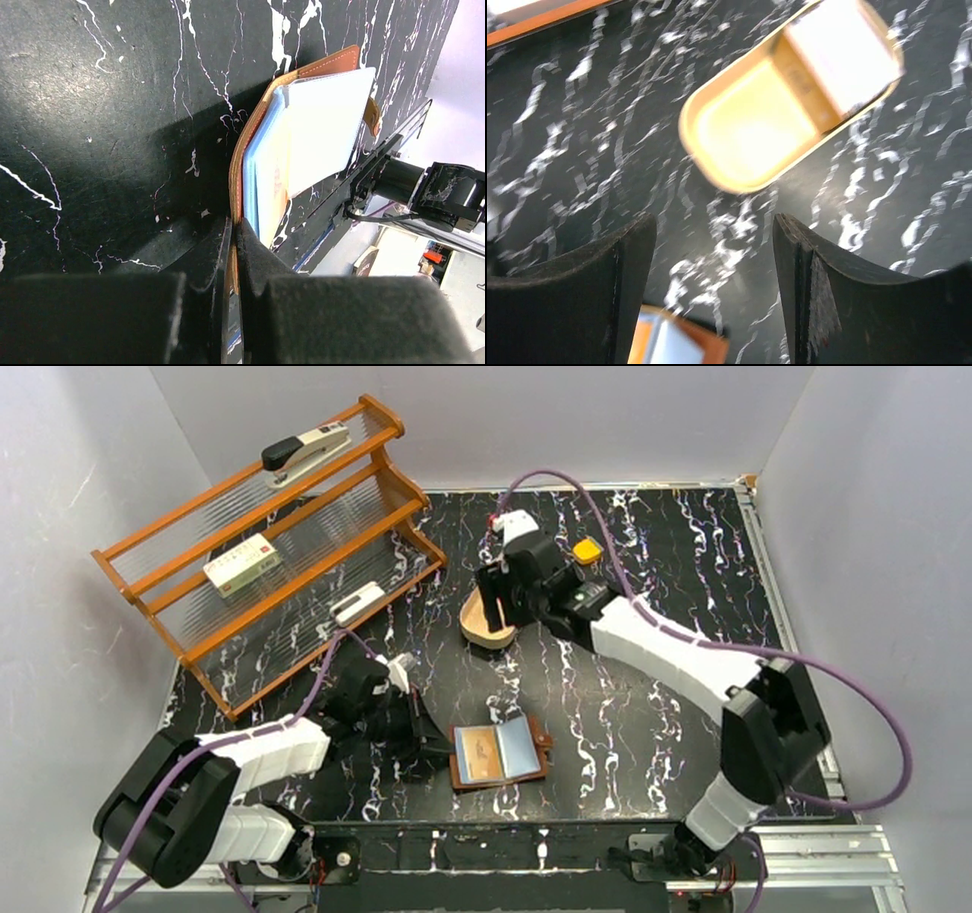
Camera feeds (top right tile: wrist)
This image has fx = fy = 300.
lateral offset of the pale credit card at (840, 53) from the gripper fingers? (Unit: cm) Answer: 9.5 cm to the right
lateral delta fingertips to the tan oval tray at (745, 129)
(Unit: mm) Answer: 25 mm to the right
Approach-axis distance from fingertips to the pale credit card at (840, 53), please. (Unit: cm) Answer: 14.0 cm
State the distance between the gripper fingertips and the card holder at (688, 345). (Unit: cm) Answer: 21.1 cm
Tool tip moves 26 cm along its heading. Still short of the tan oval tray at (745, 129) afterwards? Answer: no
